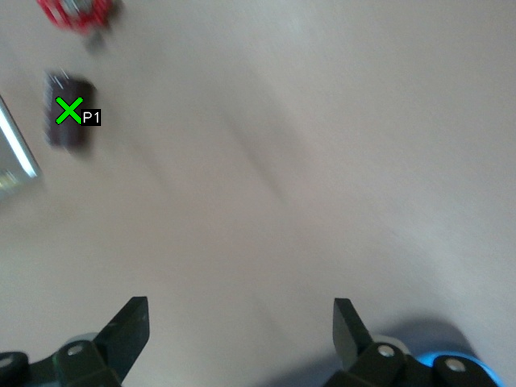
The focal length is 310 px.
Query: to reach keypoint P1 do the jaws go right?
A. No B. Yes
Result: A
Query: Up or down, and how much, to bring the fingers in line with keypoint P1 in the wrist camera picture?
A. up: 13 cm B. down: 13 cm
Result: A
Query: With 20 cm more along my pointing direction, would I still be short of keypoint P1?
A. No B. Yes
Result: A
